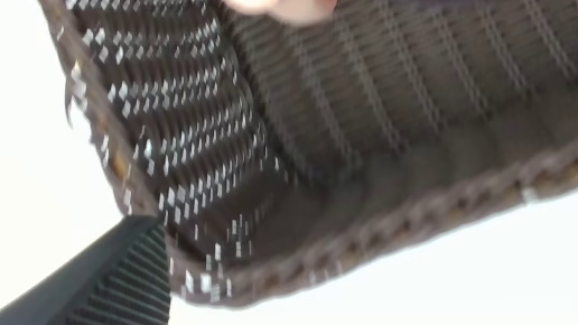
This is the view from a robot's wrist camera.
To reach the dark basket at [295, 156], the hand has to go left.
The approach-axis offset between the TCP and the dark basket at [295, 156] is 0.19 metres.
